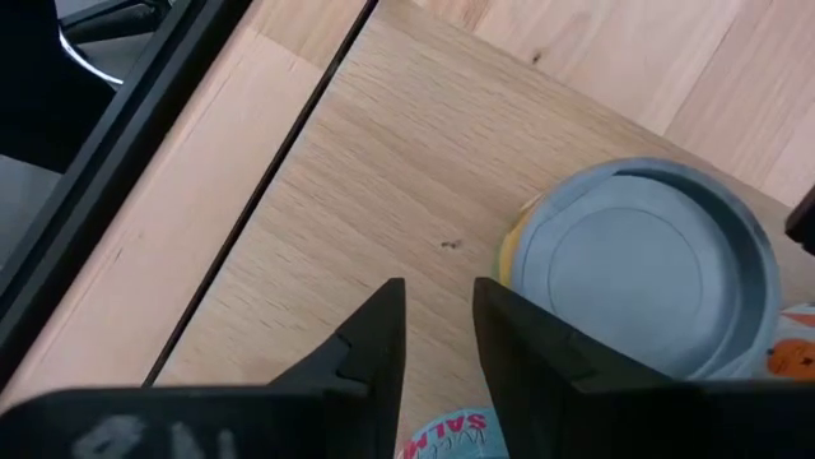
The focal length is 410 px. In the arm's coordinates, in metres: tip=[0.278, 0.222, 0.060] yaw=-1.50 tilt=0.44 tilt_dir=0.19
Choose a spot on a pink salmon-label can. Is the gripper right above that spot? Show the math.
Pink salmon-label can: pixel (445, 431)
Spot straight below the gripper: (441, 290)
Error right in the image: about 0.002 m
Error up in the image: about -0.045 m
Image right, in the arm's axes = (cos(yaw), sin(yaw)) = (cos(-1.50), sin(-1.50)) = (0.071, -0.997)
Image up, in the arm's axes = (-sin(yaw), cos(yaw)) = (0.997, 0.071)
Move = error right * image right + error up * image up = 0.002 * (0.071, -0.997) + (-0.045) * (0.997, 0.071) = (-0.045, -0.005) m
Goal = tip + move = (0.278, 0.222) + (-0.045, -0.005) = (0.233, 0.217) m
Distance to move = sqrt((-0.045)^2 + (-0.005)^2) = 0.045 m
Lined up (within 0.02 m)? 0.045 >= 0.02, so no
